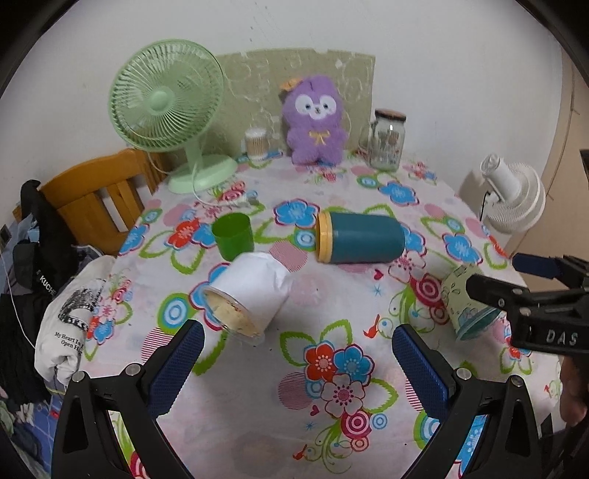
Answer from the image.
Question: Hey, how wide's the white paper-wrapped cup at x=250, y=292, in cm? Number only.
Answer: 6.4

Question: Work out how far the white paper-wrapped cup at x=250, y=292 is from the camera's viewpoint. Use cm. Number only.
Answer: 18.8

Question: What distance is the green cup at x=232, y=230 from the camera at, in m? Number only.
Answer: 0.296

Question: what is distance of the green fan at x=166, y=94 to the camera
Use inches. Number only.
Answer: 9.5

